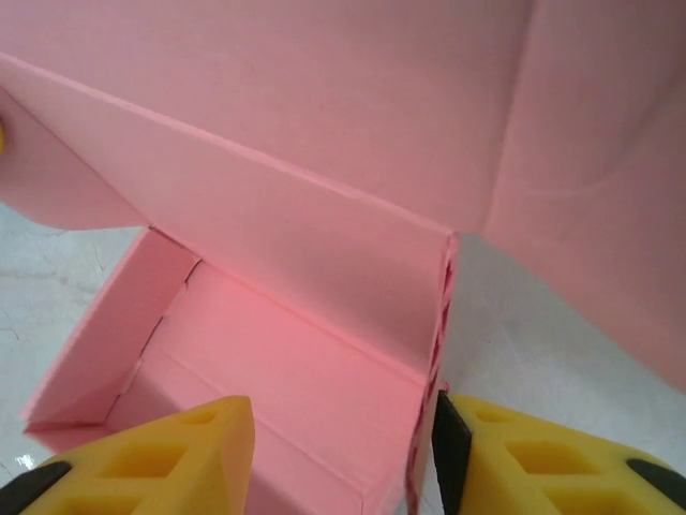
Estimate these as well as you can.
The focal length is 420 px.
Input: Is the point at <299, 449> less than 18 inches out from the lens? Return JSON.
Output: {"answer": true}
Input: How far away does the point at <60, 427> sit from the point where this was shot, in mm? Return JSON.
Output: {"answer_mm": 191}
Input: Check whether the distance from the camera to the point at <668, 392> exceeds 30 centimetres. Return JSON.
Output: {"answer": false}
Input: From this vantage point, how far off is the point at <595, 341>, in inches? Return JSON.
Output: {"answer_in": 6.5}
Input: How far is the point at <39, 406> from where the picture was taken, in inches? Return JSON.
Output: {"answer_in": 7.1}
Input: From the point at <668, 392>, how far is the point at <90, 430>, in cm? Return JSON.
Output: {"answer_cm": 25.0}
